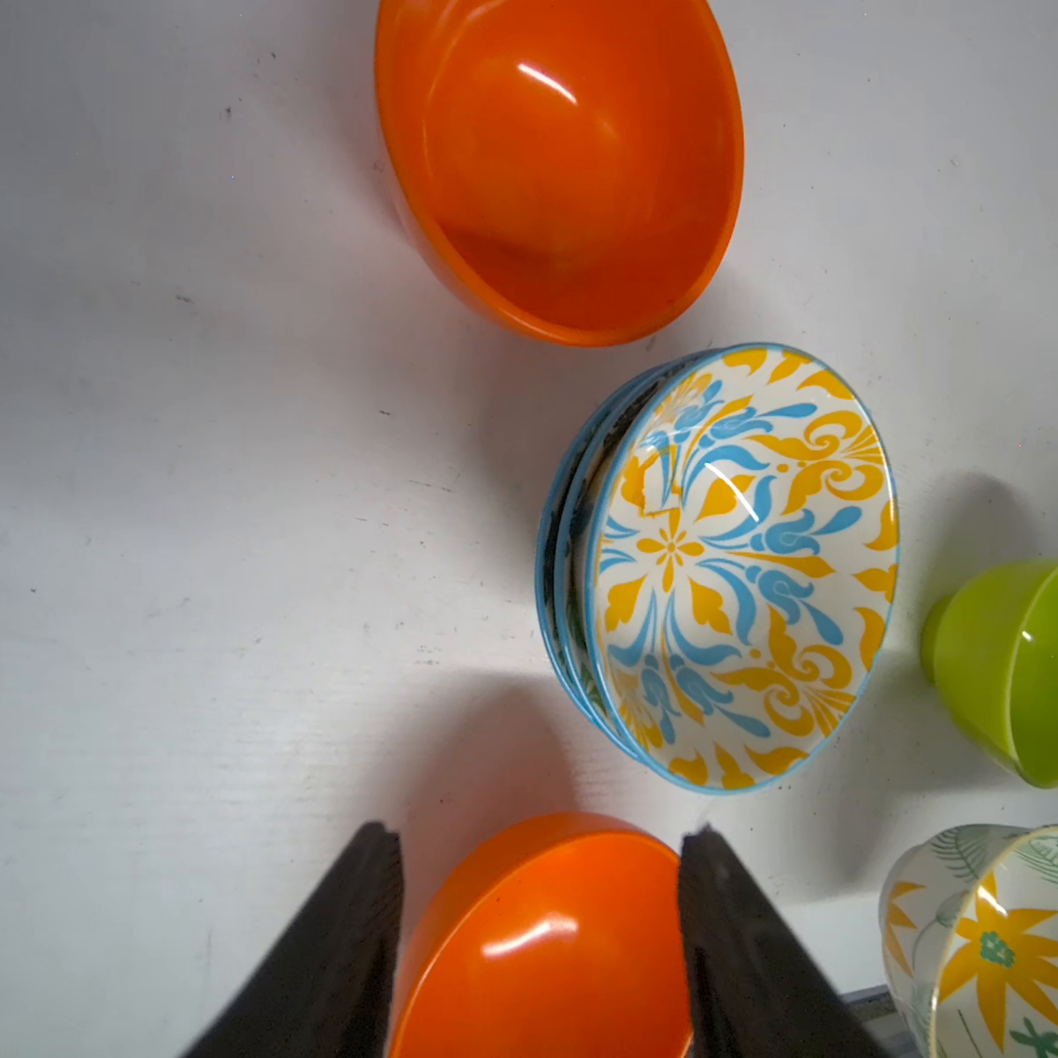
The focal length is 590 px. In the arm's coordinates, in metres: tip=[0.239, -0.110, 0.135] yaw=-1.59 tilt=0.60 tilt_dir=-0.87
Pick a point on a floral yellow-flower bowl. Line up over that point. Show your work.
Floral yellow-flower bowl: at (994, 923)
Going straight down, the gripper lands at: (383, 646)
Offset right in the picture ≈ 0.287 m
Offset up in the picture ≈ -0.158 m
Picture right, in the arm's axes = (cos(yaw), sin(yaw)) = (cos(-1.59), sin(-1.59)) = (-0.019, -1.000)
Picture up, in the arm's axes = (-sin(yaw), cos(yaw)) = (1.000, -0.019)
Move = offset right · picture right + offset up · picture up = 0.287 · (-0.019, -1.000) + (-0.158) · (1.000, -0.019) = (-0.163, -0.284) m
Target = tip + move = (0.239, -0.110) + (-0.163, -0.284) = (0.076, -0.394) m
Distance to move = √((-0.163)² + (-0.284)²) = 0.327 m
Lined up before moving (within 0.02 m)? 0.327 ≥ 0.02, so no
